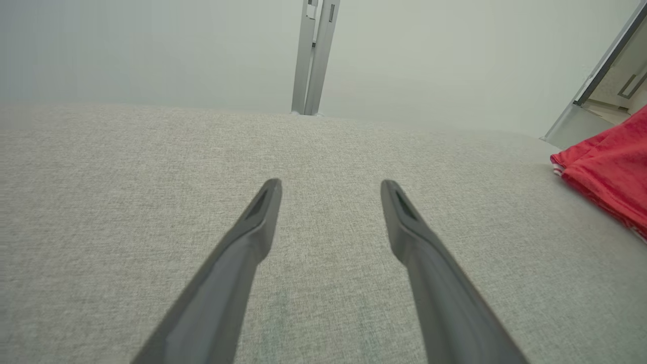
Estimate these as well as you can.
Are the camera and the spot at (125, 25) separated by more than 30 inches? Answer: Nope
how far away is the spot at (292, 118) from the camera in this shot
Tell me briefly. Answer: Close to 13.7 inches.
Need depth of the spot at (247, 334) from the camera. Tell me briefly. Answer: Somewhere near 5.0 inches.
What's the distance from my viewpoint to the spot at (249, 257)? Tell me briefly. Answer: Depth: 2.9 inches.
